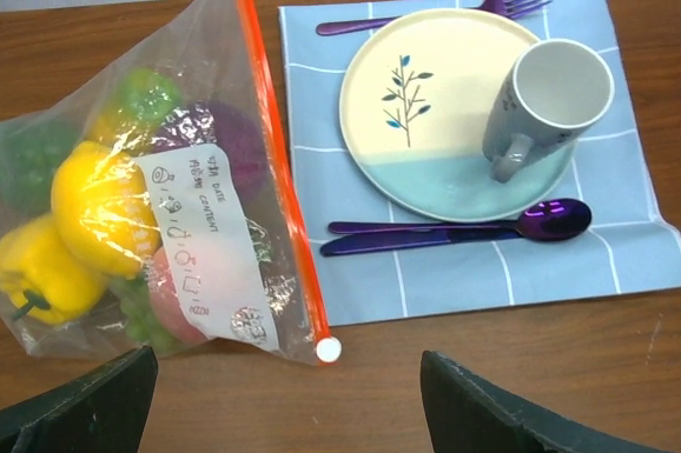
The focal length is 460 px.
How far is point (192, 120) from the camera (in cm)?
29.0
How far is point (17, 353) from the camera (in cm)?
36.9
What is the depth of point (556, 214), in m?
0.368
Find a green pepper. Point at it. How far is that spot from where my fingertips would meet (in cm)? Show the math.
Where the fingertips would meet: at (286, 361), depth ≈ 14.8 cm
Green pepper: at (27, 148), depth ≈ 30.7 cm
Forward = object depth − fingertip depth = 30.7 − 14.8 = 15.9 cm
Right of the fingertips ≈ -18.4 cm
Down from the fingertips ≈ -11.7 cm
Distance = √(forward² + right² + down²) = √(15.9² + (-18.4)² + (-11.7)²) = 27.0 cm
